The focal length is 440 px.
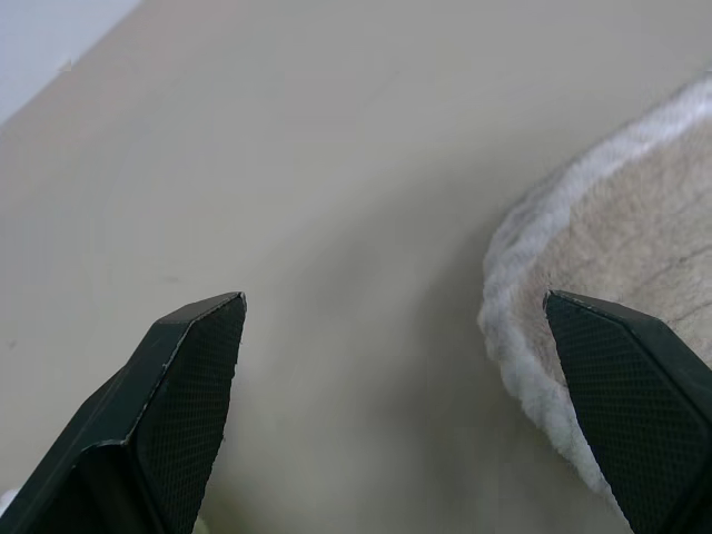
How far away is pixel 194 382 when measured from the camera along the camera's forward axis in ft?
0.235

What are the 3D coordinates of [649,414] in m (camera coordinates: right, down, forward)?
(0.045, 0.022, 0.067)

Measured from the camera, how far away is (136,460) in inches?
2.22

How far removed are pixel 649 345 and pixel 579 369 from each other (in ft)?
0.069

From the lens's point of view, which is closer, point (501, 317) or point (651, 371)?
point (651, 371)

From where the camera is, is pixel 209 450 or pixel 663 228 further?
pixel 663 228

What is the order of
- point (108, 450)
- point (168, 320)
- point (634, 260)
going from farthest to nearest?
point (634, 260) > point (168, 320) > point (108, 450)

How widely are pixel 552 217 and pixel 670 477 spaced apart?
9.0 cm

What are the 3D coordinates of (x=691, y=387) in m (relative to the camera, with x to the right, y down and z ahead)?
(0.047, 0.017, 0.061)

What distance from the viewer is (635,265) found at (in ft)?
0.410

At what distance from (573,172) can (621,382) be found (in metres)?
0.087

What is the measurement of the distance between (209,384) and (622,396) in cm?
7.1

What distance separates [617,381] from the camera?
0.245 ft

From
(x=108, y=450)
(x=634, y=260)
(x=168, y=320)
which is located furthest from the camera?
(x=634, y=260)

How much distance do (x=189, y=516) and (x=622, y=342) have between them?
7.6cm

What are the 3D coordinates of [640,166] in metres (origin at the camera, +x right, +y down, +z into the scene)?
(0.087, -0.032, 0.134)

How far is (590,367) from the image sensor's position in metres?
0.084

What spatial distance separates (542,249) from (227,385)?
3.88 inches

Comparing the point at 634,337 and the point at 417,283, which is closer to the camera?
the point at 634,337

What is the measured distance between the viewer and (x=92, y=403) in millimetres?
61

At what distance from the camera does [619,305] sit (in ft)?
0.281

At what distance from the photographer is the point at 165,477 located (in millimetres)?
62

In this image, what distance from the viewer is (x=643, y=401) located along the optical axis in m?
0.068
